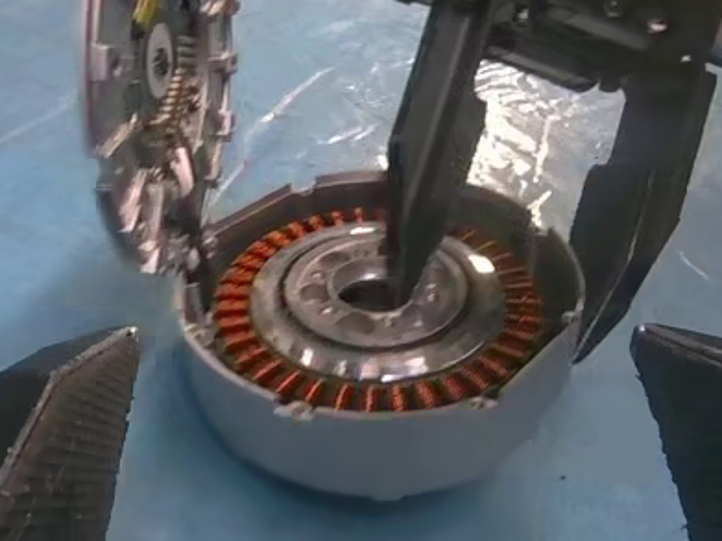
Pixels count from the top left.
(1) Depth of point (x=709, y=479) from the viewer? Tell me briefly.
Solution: Somewhere near 8.6 cm.
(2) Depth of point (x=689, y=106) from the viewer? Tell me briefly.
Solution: Somewhere near 17.1 cm.
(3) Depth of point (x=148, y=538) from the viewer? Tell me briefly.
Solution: Somewhere near 14.5 cm.
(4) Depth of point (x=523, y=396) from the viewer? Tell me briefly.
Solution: Somewhere near 14.9 cm.
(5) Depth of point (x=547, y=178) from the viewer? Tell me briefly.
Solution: Somewhere near 31.1 cm.
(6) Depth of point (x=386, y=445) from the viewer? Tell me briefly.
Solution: Somewhere near 14.0 cm.
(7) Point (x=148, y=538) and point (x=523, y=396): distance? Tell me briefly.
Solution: Around 8.2 cm, point to point.
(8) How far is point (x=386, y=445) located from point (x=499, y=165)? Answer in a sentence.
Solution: My estimate is 19.4 cm.
